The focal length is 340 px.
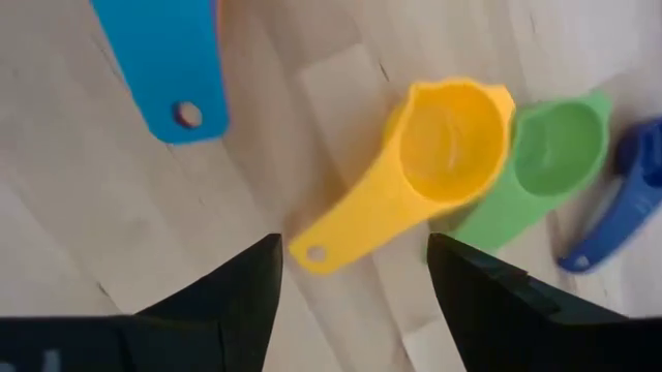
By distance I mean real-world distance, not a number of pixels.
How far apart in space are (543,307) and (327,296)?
6.10 inches

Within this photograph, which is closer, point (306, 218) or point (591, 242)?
point (306, 218)

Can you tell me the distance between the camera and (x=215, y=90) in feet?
0.383

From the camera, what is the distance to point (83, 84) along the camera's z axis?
154mm

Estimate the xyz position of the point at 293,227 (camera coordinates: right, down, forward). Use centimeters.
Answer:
(-2.1, 2.2, 19.0)

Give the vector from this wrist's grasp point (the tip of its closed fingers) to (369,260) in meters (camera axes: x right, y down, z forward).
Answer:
(0.014, 0.026, 0.096)

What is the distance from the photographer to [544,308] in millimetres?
60

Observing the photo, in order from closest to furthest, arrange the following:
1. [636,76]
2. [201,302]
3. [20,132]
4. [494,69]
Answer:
[201,302] → [20,132] → [494,69] → [636,76]

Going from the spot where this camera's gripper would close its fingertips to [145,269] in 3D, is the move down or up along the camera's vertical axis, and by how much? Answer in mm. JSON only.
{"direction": "down", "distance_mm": 24}

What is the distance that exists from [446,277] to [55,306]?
18.9cm

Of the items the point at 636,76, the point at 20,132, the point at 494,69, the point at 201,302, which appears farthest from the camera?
the point at 636,76

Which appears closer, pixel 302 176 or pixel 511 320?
pixel 511 320

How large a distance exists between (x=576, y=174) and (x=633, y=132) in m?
0.071

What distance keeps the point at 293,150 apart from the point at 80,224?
4.41 inches

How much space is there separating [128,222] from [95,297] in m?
0.043

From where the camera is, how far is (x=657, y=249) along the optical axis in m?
0.267

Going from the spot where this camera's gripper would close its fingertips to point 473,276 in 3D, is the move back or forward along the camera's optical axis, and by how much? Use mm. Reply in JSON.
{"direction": "back", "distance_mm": 30}

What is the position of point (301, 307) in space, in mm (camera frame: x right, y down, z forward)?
(-17, 72, 201)

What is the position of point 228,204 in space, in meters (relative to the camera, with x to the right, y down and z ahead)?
(-0.054, 0.009, 0.179)

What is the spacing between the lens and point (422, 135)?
19.6 cm

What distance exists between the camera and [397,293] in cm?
21.5

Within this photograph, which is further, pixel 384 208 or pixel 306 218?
pixel 306 218

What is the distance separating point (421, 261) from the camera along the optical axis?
0.215 meters

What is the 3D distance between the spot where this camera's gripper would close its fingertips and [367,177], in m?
0.058

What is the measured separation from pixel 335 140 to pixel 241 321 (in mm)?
133

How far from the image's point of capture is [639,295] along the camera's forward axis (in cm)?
27.2

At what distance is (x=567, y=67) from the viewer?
215 mm
